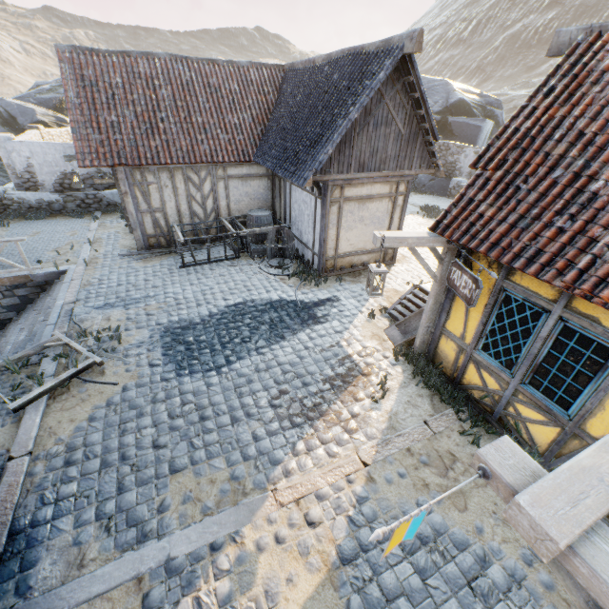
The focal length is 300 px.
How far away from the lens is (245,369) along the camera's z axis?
6410mm

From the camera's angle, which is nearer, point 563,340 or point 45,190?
point 563,340

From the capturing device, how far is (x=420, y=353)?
260 inches

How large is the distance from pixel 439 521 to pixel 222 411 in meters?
3.74

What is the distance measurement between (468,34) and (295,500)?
349 ft

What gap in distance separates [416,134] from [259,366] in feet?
25.7

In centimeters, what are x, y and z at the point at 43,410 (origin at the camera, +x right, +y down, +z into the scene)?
(-460, 187, 537)

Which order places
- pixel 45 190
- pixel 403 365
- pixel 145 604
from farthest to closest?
pixel 45 190
pixel 403 365
pixel 145 604

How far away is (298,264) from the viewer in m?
10.4

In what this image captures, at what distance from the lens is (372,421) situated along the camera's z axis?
545 cm

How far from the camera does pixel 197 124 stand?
418 inches

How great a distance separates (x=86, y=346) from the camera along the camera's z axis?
6.84m

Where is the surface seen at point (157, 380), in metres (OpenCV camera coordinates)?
(-2.94, 1.51, 6.09)

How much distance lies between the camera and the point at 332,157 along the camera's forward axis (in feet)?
26.3

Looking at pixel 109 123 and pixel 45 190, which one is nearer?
pixel 109 123

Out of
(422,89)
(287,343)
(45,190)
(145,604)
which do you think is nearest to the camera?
(145,604)

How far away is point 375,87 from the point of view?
7.13 m

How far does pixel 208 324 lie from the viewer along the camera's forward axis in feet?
25.1

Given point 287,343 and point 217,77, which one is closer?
point 287,343

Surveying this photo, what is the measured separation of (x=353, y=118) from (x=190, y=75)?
24.4 ft

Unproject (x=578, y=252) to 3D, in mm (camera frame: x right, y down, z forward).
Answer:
(3376, -640, 3758)

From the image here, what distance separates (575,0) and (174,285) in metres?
99.8

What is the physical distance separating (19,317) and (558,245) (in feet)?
45.1
